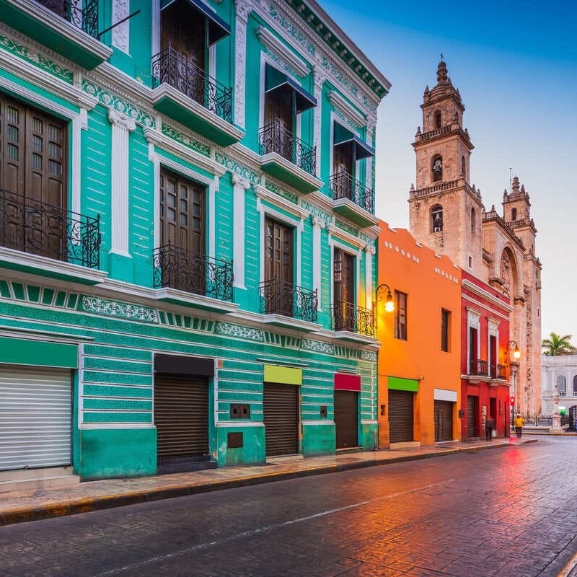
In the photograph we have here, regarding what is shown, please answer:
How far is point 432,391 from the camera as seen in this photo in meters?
25.4

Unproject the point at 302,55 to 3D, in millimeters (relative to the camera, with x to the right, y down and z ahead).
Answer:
(423, -6988, 18172)

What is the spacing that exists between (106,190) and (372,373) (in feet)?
40.1

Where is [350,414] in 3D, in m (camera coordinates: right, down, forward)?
(2.03, 4.14, 19.88)

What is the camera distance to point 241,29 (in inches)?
614

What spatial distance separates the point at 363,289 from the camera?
2073cm

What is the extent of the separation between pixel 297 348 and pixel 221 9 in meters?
9.15

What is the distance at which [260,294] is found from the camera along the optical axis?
52.2 ft

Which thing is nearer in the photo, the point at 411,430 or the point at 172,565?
the point at 172,565

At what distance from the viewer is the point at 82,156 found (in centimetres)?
1142

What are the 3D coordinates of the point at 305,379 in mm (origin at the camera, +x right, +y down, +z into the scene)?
(493, 2630, 17578)

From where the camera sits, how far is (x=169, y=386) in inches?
520

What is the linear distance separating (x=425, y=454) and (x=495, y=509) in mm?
10657

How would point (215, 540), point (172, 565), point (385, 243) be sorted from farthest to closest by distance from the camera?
point (385, 243), point (215, 540), point (172, 565)

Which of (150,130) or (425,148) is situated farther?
(425,148)

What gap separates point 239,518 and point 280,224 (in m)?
10.2

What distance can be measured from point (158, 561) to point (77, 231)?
6.85 meters

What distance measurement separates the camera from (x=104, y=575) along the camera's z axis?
559cm

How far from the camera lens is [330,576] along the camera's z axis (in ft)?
18.5

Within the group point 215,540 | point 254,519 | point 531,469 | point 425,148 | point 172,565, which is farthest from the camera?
point 425,148

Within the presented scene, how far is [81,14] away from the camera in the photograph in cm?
1137

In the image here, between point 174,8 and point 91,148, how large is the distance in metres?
4.34

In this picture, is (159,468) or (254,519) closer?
(254,519)
